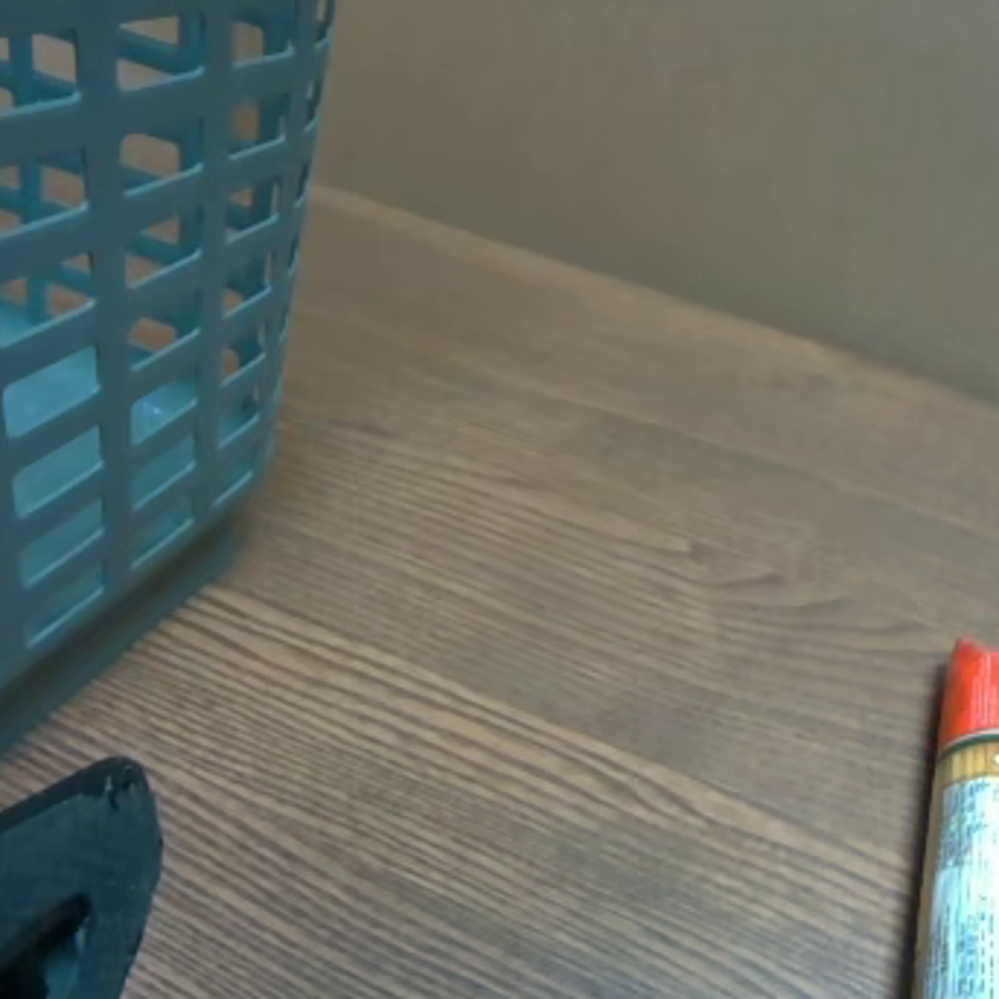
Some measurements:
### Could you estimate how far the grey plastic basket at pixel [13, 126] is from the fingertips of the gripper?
16.8 centimeters

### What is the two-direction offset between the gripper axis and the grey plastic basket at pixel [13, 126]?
11.4 centimeters left, 5.5 centimeters up

